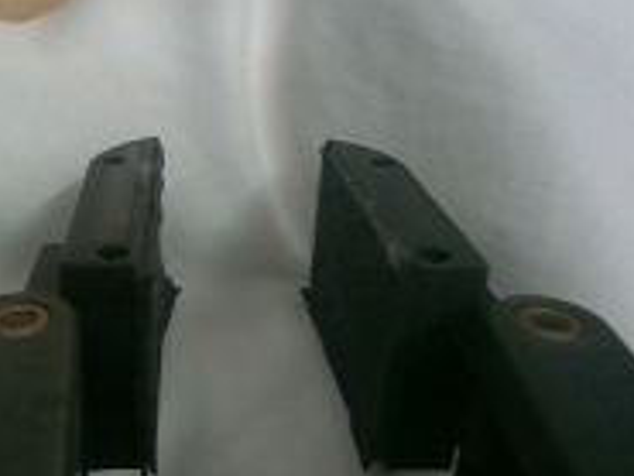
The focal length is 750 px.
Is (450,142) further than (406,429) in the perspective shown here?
Yes

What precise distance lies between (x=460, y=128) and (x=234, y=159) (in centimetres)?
4.4

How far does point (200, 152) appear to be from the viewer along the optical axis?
0.463 feet

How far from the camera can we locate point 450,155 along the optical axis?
14.9 centimetres

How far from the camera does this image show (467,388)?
0.275ft

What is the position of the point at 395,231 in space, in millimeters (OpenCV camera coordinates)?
(8, -1, 87)

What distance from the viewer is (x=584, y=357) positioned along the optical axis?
2.91 inches

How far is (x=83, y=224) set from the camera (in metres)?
0.084

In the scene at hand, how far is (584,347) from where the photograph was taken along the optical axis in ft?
0.248

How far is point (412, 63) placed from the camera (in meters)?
0.155

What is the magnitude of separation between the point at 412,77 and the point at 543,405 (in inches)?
3.89

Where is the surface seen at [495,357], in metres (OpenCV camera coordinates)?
(0.016, 0.011, 0.075)

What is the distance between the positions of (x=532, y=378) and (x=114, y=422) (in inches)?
1.68

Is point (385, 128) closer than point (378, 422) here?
No

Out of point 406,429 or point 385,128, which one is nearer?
point 406,429

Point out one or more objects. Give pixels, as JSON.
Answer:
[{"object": "white cloth", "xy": [543, 63]}]

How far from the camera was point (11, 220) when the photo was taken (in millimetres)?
121

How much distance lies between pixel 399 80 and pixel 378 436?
3.47 inches
